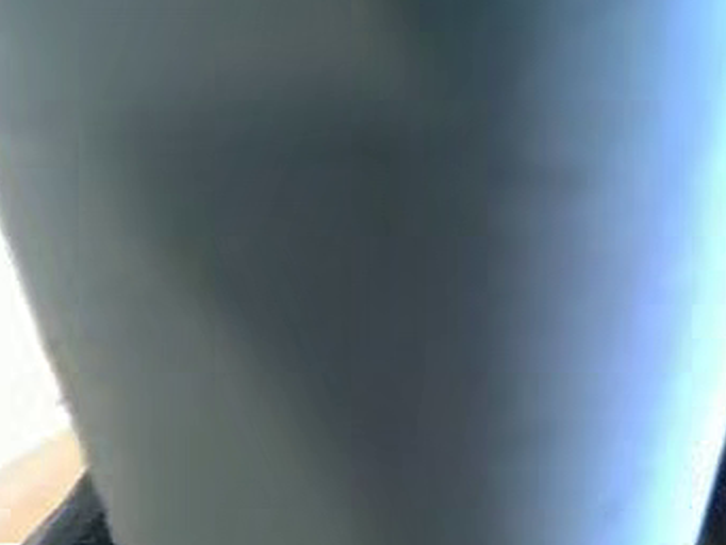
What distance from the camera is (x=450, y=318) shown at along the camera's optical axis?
4.1 cm

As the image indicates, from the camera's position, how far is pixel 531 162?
4.0 cm

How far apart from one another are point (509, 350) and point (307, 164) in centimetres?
1.3

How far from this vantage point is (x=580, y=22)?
0.127 feet

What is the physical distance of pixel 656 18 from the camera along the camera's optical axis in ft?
0.143

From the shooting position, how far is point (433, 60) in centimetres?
3.7

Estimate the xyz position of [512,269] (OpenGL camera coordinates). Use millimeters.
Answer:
(7, 0, -41)

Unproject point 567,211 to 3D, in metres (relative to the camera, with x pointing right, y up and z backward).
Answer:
(0.010, 0.003, -0.042)

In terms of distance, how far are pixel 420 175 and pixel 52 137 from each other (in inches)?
0.76

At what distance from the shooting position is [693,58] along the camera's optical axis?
68 mm

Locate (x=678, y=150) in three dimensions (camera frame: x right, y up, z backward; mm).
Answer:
(29, 11, -76)

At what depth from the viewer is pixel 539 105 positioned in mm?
39

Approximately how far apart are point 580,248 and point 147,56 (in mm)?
22

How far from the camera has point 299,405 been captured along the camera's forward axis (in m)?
0.045

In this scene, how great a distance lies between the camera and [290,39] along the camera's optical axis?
0.125 ft
